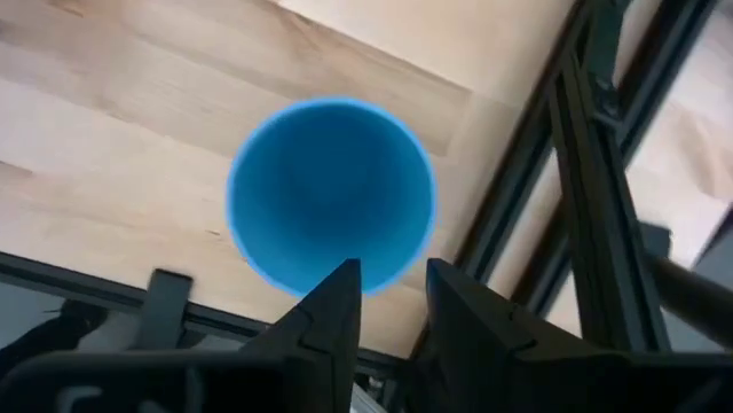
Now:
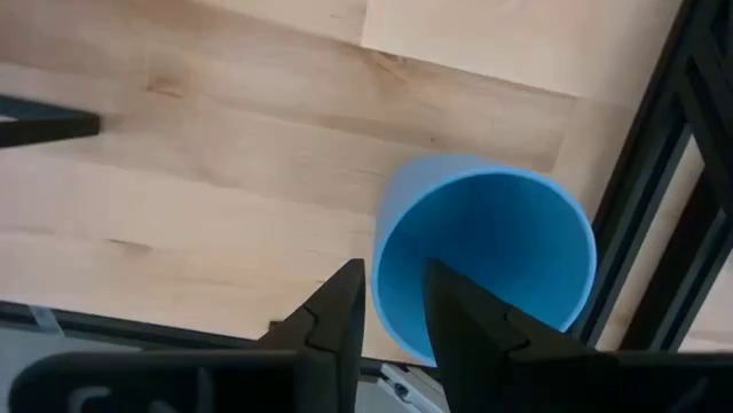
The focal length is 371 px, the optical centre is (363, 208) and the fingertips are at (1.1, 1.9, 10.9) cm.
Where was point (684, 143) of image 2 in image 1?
[548, 151]
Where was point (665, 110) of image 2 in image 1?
[538, 116]
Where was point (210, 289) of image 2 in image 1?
[93, 227]
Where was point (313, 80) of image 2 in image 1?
[227, 27]
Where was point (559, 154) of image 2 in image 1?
[451, 141]
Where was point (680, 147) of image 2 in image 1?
[546, 153]
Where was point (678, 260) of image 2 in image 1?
[542, 255]
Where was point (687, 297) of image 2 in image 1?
[550, 282]
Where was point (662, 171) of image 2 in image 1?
[531, 171]
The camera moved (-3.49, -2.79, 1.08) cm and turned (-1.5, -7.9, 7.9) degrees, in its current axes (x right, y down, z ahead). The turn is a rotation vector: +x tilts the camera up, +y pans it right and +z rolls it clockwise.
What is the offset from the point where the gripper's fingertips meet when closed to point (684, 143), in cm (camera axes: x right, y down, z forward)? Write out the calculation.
Match in image 1: (548, 151)
Lens distortion: small
With the camera's turn undone = (548, 151) rotated by (1.5, 7.9, -7.9) degrees = (607, 105)
Disparity in x = 607 - 684 = -77 px
Pixels from centre = 607 - 363 = 244 px
Depth = (focal length × move right - pixels from centre × move ahead) / disparity = (371 × (-3.49) - 244 × 1.08) / (-77) = (-1294.79 - 263.52) / (-77) = -1558.31 / (-77) = 20.2 cm
Right of the camera ≈ 17.8 cm
Down from the camera ≈ -3.6 cm
Offset = (right, down, depth) - fingertips = (17.8, -3.6, 20.2) - (1.1, 1.9, 10.9) = (16.7, -5.5, 9.3) cm
Would the fingertips close on that exact spot? no
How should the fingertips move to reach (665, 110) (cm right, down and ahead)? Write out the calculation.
Match in image 1: (538, 116)
Lens distortion: small
With the camera's turn undone = (538, 116) rotated by (1.5, 7.9, -7.9) degrees = (590, 69)
Disparity in x = 590 - 665 = -75 px
Pixels from centre = 590 - 363 = 227 px
Depth = (focal length × move right - pixels from centre × move ahead) / disparity = (371 × (-3.49) - 227 × 1.08) / (-75) = (-1294.79 - 245.16) / (-75) = -1539.95 / (-75) = 20.5 cm
Right of the camera ≈ 17.0 cm
Down from the camera ≈ -5.5 cm
Offset = (right, down, depth) - fingertips = (17.0, -5.5, 20.5) - (1.1, 1.9, 10.9) = (15.9, -7.4, 9.6) cm
Would the fingertips close on that exact spot? no
